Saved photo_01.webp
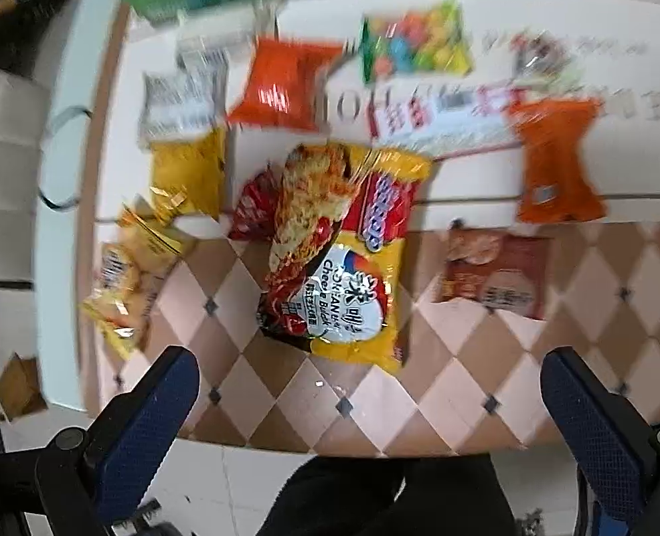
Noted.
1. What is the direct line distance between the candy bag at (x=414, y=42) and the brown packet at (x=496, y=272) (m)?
0.200 metres.
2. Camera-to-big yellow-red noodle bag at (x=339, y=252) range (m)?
0.272 metres.
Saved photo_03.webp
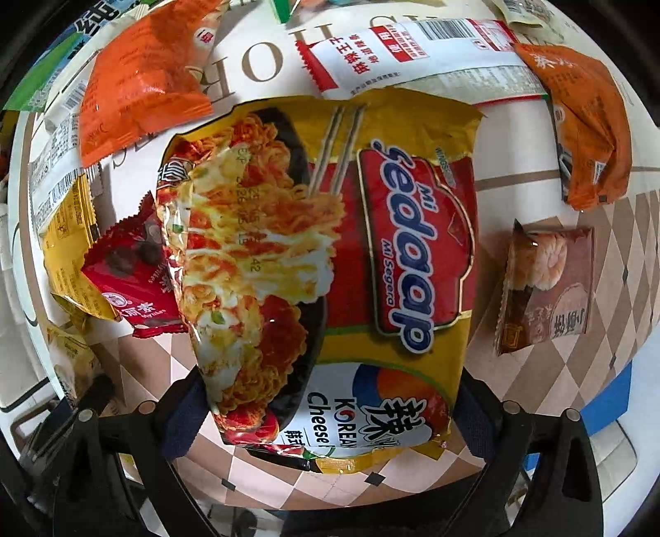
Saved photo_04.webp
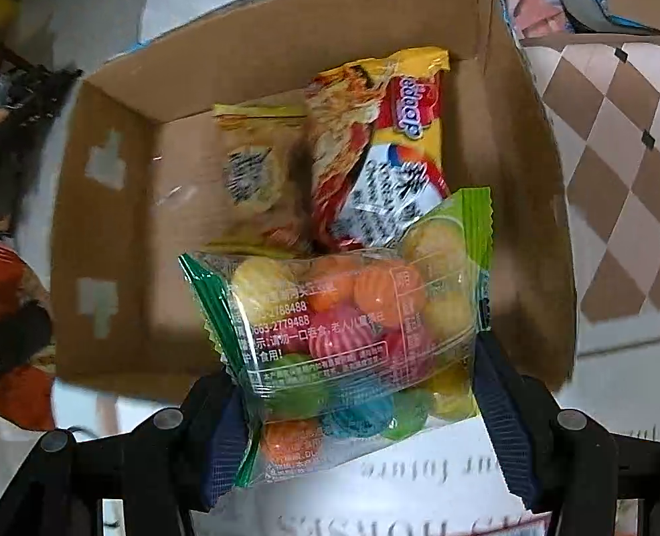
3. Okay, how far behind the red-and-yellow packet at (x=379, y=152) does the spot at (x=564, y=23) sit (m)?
0.368 metres.
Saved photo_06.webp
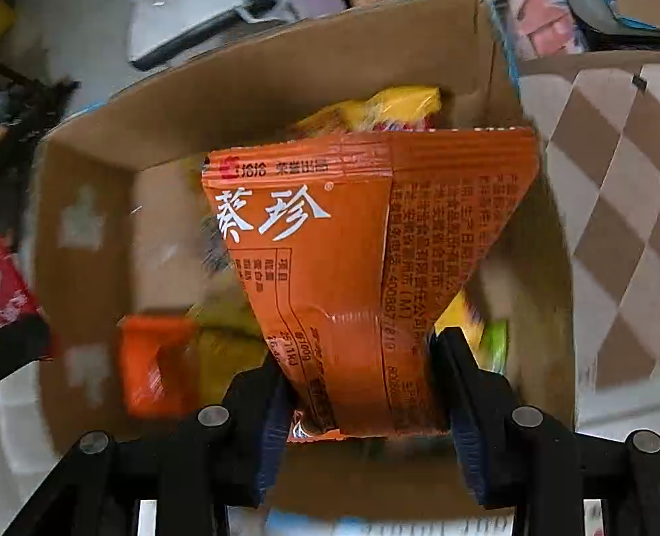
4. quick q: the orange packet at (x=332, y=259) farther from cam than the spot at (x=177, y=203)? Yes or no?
No.
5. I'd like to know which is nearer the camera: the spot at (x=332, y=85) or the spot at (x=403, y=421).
The spot at (x=403, y=421).
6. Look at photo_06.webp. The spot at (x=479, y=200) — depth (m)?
0.067 metres.
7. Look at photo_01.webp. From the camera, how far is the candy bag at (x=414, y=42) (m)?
0.302 metres.
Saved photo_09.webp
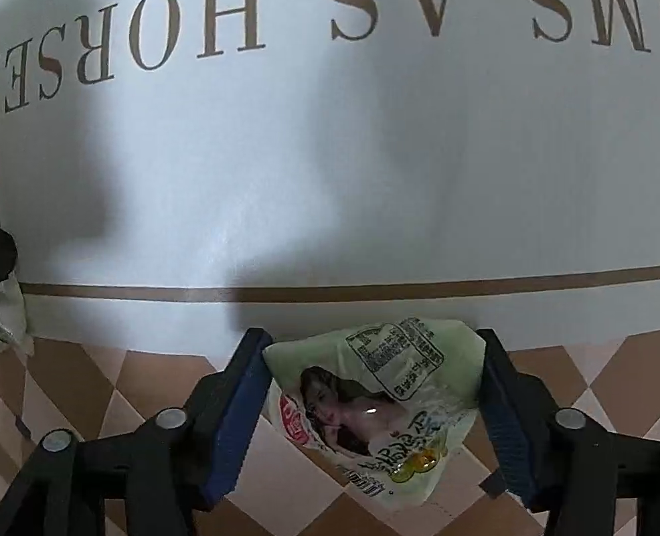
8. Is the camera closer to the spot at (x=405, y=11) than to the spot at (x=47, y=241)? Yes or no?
Yes.
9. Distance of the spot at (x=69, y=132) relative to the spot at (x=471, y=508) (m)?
0.467 metres.
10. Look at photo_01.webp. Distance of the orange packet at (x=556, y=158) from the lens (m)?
0.270 metres.
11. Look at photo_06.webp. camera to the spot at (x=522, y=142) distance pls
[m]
0.062 metres.
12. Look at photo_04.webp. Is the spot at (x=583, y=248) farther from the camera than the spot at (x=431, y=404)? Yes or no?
Yes.
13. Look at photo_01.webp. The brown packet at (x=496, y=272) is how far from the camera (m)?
0.278 metres.
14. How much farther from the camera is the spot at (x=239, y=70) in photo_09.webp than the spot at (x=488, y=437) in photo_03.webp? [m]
0.183 metres.
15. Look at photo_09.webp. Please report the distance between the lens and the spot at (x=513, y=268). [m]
0.257 metres.
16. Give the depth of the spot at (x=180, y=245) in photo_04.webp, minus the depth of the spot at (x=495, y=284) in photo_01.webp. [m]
0.104 metres.
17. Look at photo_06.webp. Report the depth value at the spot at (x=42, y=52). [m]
1.897 metres.
